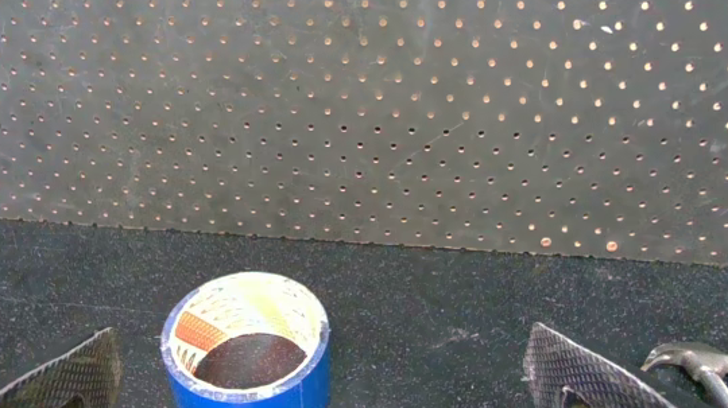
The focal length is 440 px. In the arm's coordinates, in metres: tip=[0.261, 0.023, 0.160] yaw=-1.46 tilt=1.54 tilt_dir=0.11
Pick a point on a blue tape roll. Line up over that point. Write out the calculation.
Blue tape roll: at (247, 353)
Spot straight below the gripper: below the image
Offset right in the image: about -0.053 m
Offset up in the image: about 0.125 m
Image right, in the arm's axes = (cos(yaw), sin(yaw)) = (cos(-1.46), sin(-1.46)) = (0.111, -0.994)
Image up, in the arm's axes = (-sin(yaw), cos(yaw)) = (0.994, 0.111)
Move = offset right * image right + offset up * image up = -0.053 * (0.111, -0.994) + 0.125 * (0.994, 0.111) = (0.118, 0.067) m
Target = tip + move = (0.261, 0.023) + (0.118, 0.067) = (0.379, 0.090) m
Length of the move = sqrt(0.118^2 + 0.067^2) = 0.136 m
Lined up to begin with (within 0.02 m)? 0.136 >= 0.02, so no
